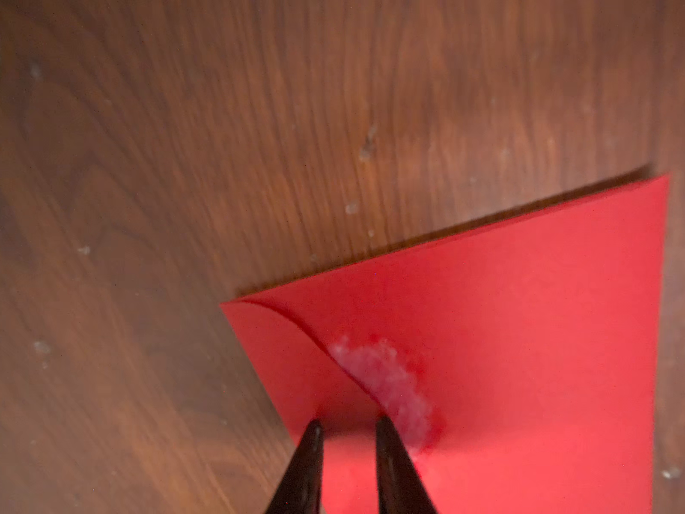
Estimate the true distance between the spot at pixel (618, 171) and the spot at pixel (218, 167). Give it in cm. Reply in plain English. Looks like 9.0 cm.
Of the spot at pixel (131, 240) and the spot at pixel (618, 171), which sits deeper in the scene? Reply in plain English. That's the spot at pixel (131, 240).
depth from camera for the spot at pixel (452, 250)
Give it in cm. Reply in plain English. It's roughly 6.7 cm from the lens.
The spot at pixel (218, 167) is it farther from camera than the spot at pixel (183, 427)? No.
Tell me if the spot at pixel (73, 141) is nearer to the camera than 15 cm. Yes.
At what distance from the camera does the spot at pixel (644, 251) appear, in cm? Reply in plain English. The camera is 6.2 cm from the spot at pixel (644, 251).
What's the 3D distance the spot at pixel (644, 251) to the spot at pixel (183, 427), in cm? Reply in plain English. About 14.5 cm apart.
